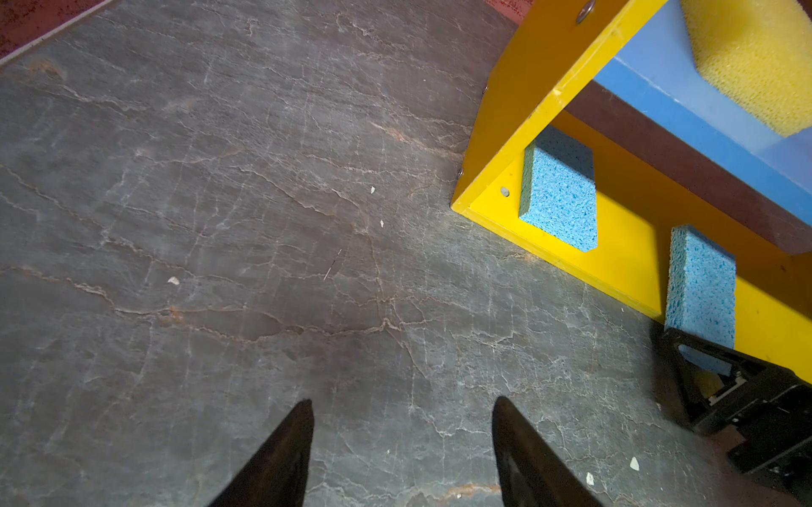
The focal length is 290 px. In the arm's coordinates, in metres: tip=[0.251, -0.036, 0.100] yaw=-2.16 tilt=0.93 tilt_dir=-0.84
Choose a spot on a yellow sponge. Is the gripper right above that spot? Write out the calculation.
Yellow sponge: pixel (740, 55)
Spot straight below the gripper: (351, 404)
Gap right in the image ≈ 0.162 m
Gap up in the image ≈ 0.152 m
Image right, in the arm's axes = (cos(yaw), sin(yaw)) = (cos(-2.16), sin(-2.16)) = (-0.556, -0.831)
Image up, in the arm's axes = (-sin(yaw), cos(yaw)) = (0.831, -0.556)
Move = gap right · image right + gap up · image up = 0.162 · (-0.556, -0.831) + 0.152 · (0.831, -0.556) = (0.036, -0.219) m
New position = tip + move = (0.251, -0.036) + (0.036, -0.219) = (0.287, -0.255) m
Length of the move = √(0.036² + (-0.219)²) = 0.222 m
Lined up (within 0.02 m)? 0.222 ≥ 0.02, so no
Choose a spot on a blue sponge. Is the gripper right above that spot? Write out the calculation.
Blue sponge: pixel (556, 203)
Spot straight below the gripper: (351, 404)
Gap right in the image ≈ 0.173 m
Gap up in the image ≈ 0.153 m
Image right, in the arm's axes = (cos(yaw), sin(yaw)) = (cos(-2.16), sin(-2.16)) = (-0.556, -0.831)
Image up, in the arm's axes = (-sin(yaw), cos(yaw)) = (0.831, -0.556)
Move = gap right · image right + gap up · image up = 0.173 · (-0.556, -0.831) + 0.153 · (0.831, -0.556) = (0.031, -0.229) m
New position = tip + move = (0.251, -0.036) + (0.031, -0.229) = (0.282, -0.265) m
Length of the move = √(0.031² + (-0.229)²) = 0.231 m
Lined up (within 0.02 m)? 0.231 ≥ 0.02, so no
